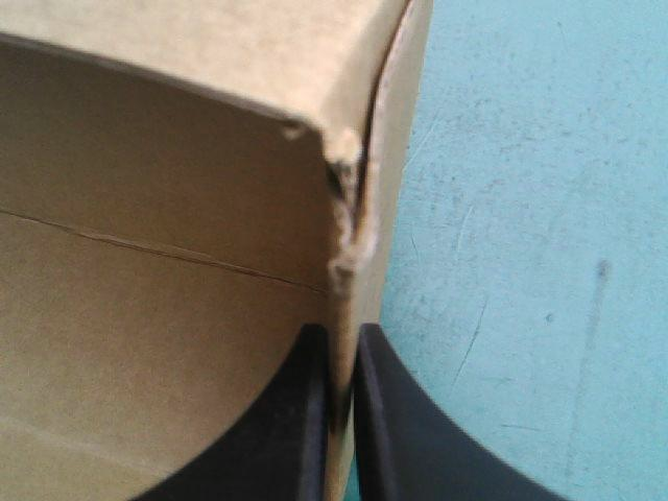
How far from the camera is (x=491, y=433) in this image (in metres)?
0.246

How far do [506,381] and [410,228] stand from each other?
8.9 centimetres

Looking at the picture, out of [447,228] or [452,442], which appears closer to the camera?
[452,442]

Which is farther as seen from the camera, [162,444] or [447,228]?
[447,228]

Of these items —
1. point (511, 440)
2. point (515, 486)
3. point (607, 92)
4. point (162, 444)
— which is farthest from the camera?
point (607, 92)

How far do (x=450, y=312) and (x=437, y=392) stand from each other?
40 mm

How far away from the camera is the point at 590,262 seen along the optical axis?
26.5cm

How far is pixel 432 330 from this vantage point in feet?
0.855

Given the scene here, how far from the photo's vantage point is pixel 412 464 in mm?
67

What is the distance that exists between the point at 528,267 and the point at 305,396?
0.208 m

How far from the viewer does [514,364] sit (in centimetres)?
25.4

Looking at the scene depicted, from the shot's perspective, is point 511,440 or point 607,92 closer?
point 511,440

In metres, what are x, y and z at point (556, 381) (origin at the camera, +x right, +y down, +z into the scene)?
(0.108, 0.075, 0.251)

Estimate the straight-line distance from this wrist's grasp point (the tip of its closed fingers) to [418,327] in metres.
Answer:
0.146

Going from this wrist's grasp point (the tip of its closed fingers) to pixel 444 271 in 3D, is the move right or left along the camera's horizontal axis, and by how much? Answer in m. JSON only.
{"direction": "right", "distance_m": 0.057}

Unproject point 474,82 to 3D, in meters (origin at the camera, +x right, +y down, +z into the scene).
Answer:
(0.081, -0.082, 0.297)

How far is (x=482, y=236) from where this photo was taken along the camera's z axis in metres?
0.272

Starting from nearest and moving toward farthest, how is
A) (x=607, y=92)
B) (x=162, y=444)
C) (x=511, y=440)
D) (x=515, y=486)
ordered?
(x=515, y=486) → (x=162, y=444) → (x=511, y=440) → (x=607, y=92)

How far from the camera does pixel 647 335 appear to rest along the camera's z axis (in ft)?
0.833

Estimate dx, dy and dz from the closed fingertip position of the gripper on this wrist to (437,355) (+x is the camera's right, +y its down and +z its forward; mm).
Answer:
(51, 32, 135)

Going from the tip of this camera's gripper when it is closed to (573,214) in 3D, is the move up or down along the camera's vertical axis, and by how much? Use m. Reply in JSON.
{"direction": "up", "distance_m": 0.038}

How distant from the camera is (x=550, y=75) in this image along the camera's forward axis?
295 mm

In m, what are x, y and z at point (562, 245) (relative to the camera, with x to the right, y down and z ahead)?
(0.118, 0.010, 0.268)

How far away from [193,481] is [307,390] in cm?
2.9

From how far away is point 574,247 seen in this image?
10.53 inches

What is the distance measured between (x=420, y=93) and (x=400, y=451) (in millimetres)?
254
